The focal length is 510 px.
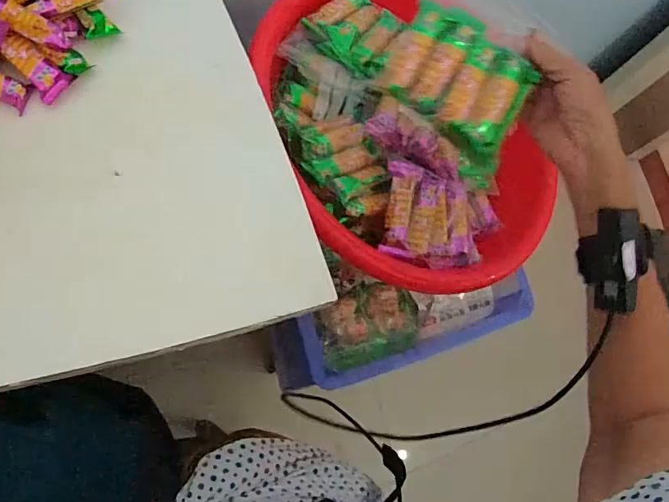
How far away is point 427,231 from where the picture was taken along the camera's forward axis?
492 millimetres

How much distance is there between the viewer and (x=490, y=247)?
1.746 feet

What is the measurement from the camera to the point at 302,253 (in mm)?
377

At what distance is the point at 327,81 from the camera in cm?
51.9

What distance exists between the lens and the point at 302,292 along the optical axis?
36.9cm
